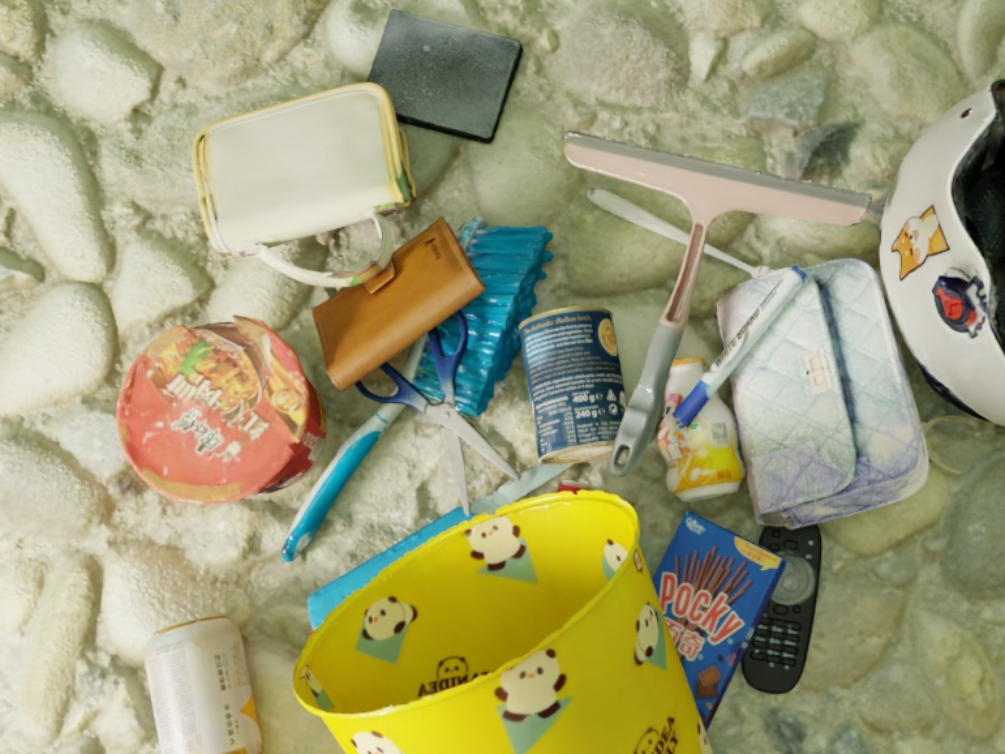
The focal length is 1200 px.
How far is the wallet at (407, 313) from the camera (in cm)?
91.9
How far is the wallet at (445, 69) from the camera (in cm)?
102.4
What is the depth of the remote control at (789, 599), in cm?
92.0
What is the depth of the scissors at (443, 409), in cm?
90.9
